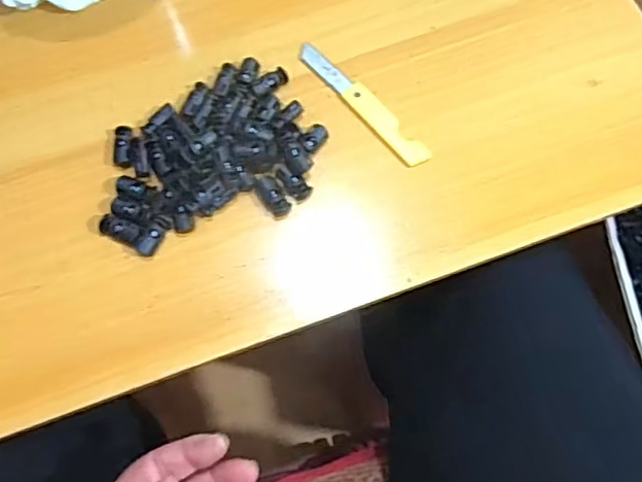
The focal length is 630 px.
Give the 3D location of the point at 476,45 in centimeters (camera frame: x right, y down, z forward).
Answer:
(10.9, -13.9, 45.3)

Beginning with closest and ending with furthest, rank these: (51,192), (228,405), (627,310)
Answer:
(51,192)
(627,310)
(228,405)

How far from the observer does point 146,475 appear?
35.7 cm

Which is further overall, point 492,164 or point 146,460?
point 492,164

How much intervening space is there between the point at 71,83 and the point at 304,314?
230 millimetres

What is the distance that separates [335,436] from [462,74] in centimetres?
51.5

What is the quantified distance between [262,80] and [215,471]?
9.80 inches

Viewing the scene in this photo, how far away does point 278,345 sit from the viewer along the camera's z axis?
2.754 feet

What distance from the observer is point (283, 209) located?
1.361ft

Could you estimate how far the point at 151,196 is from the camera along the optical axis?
40.7 centimetres

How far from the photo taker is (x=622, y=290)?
562mm

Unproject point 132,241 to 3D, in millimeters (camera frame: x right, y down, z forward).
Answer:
(-122, 0, 398)

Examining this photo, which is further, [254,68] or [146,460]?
[254,68]

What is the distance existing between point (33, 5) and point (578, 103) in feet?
1.306

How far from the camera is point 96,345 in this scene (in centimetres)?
38.8

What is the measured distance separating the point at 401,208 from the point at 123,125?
0.643 feet

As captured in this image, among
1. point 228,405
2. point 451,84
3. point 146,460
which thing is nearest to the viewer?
point 146,460

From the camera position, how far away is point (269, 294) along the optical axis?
40.5 cm

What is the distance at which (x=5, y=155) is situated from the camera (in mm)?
404

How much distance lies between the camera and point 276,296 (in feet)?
1.330

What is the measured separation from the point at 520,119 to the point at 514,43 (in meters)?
0.057

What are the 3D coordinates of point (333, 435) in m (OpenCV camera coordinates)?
(0.011, 0.233, 0.816)

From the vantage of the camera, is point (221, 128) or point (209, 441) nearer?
point (209, 441)
